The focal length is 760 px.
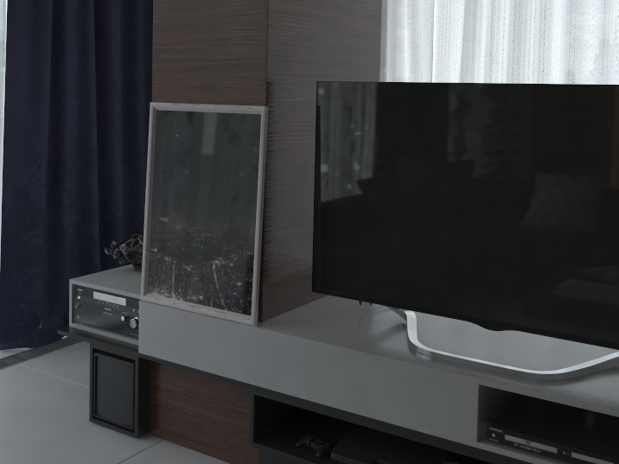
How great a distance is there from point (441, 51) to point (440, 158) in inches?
59.6

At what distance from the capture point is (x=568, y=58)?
3290mm

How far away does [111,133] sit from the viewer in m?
4.03

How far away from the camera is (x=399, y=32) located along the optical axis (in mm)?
3734

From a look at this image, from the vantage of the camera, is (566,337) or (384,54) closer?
(566,337)

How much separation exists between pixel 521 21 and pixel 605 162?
1.56 metres

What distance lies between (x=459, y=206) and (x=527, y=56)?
1.48 metres

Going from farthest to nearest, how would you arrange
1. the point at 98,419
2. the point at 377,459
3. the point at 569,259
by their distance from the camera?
the point at 98,419
the point at 377,459
the point at 569,259

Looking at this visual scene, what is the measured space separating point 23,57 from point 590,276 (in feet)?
8.97

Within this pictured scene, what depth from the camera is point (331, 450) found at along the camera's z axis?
2511 mm

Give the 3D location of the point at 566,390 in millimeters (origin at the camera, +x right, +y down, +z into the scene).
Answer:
(657, 401, 2033)

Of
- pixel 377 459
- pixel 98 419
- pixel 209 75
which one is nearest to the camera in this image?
pixel 377 459

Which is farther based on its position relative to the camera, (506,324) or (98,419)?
(98,419)

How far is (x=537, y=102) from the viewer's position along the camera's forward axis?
6.90 feet

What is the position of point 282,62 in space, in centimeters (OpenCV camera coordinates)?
(-9, -55, 245)

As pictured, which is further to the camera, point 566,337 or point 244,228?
point 244,228

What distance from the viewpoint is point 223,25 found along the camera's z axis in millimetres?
2453

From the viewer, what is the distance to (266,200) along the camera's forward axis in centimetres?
247

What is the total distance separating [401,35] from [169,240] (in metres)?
1.76

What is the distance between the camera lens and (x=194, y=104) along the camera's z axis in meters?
2.54

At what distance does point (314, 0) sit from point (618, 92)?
3.53 feet

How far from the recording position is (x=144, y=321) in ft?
9.00

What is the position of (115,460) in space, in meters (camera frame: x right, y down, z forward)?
(-0.65, 0.76, 2.68)
